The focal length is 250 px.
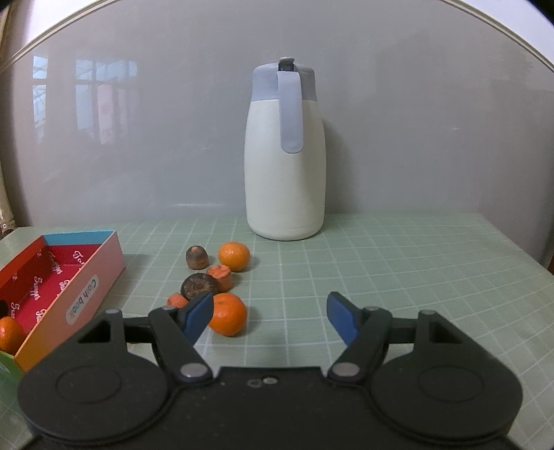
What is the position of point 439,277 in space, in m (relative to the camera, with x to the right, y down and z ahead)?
(0.229, 0.058, 0.294)

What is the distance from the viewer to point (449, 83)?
15.24 inches

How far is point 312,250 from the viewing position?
375 millimetres

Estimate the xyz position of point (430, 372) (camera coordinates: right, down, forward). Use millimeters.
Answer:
(40, 35, 49)

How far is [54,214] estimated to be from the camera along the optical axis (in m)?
0.533

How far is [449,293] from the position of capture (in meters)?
0.263

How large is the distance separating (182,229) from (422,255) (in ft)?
1.349

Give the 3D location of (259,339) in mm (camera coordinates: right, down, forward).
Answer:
(-10, 98, 228)

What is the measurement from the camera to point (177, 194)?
0.511m

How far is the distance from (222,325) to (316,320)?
0.095m

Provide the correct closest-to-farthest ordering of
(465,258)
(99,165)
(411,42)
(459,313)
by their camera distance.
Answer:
1. (459,313)
2. (465,258)
3. (411,42)
4. (99,165)

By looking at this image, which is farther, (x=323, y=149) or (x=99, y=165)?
(x=99, y=165)

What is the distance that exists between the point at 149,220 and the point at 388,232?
19.51 inches

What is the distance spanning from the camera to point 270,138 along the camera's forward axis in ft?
1.110

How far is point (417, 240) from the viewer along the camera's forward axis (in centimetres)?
39.1

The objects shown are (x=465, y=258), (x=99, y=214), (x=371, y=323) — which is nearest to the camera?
(x=371, y=323)

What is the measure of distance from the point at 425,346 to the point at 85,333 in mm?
108

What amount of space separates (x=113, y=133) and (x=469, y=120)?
0.800 meters

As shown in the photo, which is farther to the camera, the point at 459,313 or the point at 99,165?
the point at 99,165

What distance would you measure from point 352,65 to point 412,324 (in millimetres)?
486

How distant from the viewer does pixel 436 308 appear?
0.798 ft

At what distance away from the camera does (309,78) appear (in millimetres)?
321
